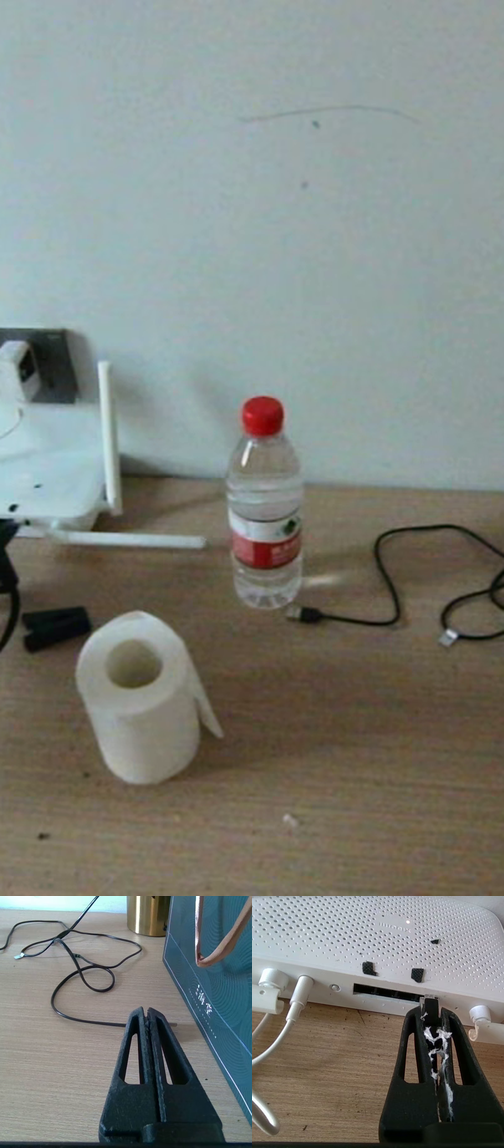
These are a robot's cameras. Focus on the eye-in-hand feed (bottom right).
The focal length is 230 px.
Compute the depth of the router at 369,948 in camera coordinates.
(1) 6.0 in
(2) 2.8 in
(1)
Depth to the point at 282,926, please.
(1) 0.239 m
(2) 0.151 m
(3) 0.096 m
(2)
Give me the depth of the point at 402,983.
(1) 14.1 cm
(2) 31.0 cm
(1)
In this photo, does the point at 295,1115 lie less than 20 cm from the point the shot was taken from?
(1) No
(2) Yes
(2)
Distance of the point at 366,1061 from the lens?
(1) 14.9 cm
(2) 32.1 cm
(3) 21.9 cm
(1)
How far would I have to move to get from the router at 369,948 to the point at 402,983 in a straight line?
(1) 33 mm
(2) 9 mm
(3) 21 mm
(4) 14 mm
(1)
